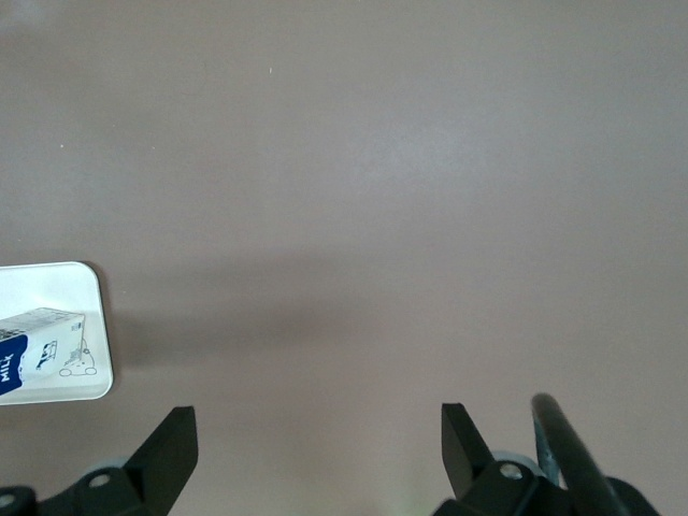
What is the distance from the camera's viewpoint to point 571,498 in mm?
98

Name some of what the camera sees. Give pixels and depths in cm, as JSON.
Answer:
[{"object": "milk", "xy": [33, 355], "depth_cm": 54.9}]

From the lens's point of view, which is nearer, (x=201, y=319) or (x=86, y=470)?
(x=201, y=319)

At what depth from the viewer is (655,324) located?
0.631 metres

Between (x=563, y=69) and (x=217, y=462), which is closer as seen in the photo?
(x=563, y=69)

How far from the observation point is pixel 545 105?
1.926 feet

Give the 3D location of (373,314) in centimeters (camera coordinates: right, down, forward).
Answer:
(4.1, 8.4, 63.6)

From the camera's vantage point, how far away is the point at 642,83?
580mm

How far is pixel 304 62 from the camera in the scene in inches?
23.01

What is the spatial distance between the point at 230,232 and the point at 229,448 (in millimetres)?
353

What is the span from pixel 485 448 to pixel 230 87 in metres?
0.597

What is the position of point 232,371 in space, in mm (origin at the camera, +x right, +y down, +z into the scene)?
(-179, 176, 654)

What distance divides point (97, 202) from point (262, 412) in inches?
16.14

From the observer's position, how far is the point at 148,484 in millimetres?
114

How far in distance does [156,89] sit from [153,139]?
0.229 feet

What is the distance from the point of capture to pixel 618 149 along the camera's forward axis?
0.594 metres

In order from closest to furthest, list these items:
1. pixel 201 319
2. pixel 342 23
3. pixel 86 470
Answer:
pixel 342 23
pixel 201 319
pixel 86 470

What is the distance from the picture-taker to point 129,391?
0.662m
